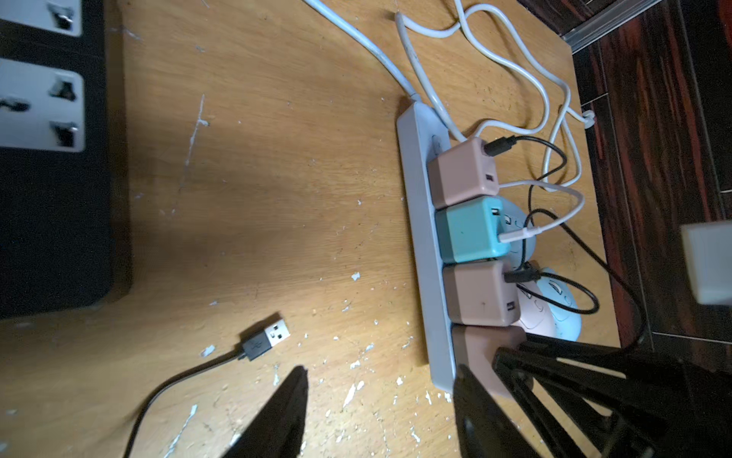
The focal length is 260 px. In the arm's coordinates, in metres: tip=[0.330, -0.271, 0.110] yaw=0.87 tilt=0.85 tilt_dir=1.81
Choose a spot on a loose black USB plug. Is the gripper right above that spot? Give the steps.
Loose black USB plug: pixel (265, 339)
Where the gripper would land: (295, 334)
Error right in the image ≈ -0.021 m
Error up in the image ≈ 0.000 m
Image right, in the arm's axes = (cos(yaw), sin(yaw)) = (cos(0.87), sin(0.87)) = (0.645, 0.764)
Image up, in the arm's axes = (-sin(yaw), cos(yaw)) = (-0.764, 0.645)
Move = error right * image right + error up * image up = -0.021 * (0.645, 0.764) + 0.000 * (-0.764, 0.645) = (-0.014, -0.016) m
New position = tip + move = (0.330, -0.271) + (-0.014, -0.016) = (0.316, -0.287) m
Distance to move = sqrt((-0.014)^2 + (-0.016)^2) = 0.021 m
Lined up (within 0.02 m)? 0.021 >= 0.02, so no
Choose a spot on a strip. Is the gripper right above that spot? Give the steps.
Strip: pixel (420, 237)
Where the gripper would land: (295, 334)
Error right in the image ≈ 0.094 m
Error up in the image ≈ 0.067 m
Image right, in the arm's axes = (cos(yaw), sin(yaw)) = (cos(0.87), sin(0.87)) = (0.645, 0.764)
Image up, in the arm's axes = (-sin(yaw), cos(yaw)) = (-0.764, 0.645)
Move = error right * image right + error up * image up = 0.094 * (0.645, 0.764) + 0.067 * (-0.764, 0.645) = (0.009, 0.115) m
New position = tip + move = (0.330, -0.271) + (0.009, 0.115) = (0.339, -0.156) m
Distance to move = sqrt(0.009^2 + 0.115^2) = 0.115 m
Lined up (within 0.02 m)? 0.115 >= 0.02, so no
